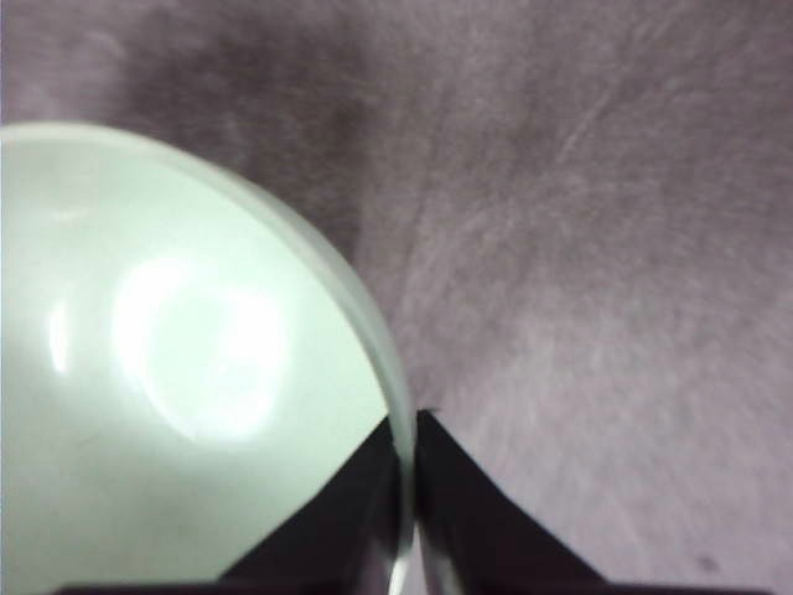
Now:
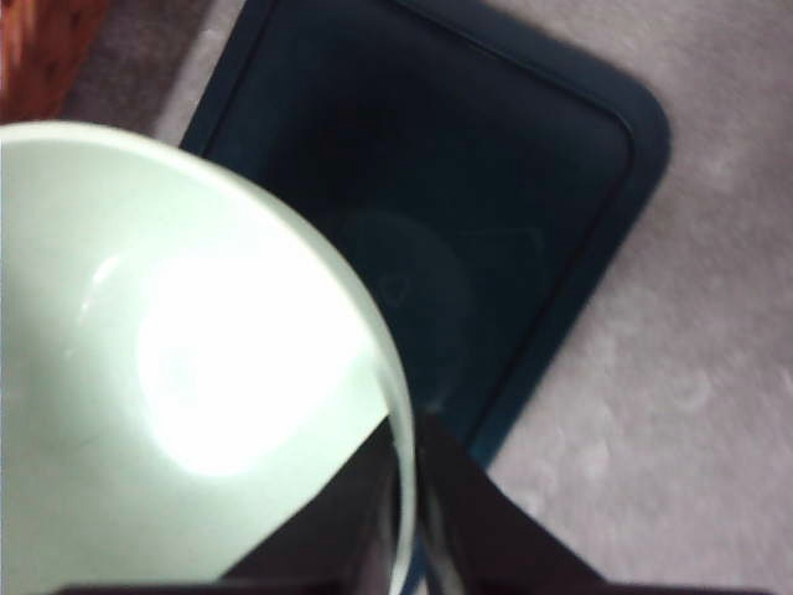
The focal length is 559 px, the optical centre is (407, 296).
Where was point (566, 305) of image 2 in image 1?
out of view
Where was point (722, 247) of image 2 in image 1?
out of view
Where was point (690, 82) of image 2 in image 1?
out of view
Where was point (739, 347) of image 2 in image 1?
[45, 41]
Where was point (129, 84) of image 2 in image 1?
out of view
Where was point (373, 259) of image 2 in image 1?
out of view
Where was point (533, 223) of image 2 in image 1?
out of view
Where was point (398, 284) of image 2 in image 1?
out of view
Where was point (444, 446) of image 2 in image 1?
on the gripper
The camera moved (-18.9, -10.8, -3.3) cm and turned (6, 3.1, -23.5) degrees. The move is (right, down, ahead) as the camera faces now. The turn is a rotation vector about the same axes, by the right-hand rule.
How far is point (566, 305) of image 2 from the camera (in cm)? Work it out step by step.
Same point in image 1: out of view, so can't triangulate
Depth by eye ≈ 19.4 cm
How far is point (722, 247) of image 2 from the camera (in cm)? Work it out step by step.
Same point in image 1: out of view, so can't triangulate
Depth by eye ≈ 19.0 cm
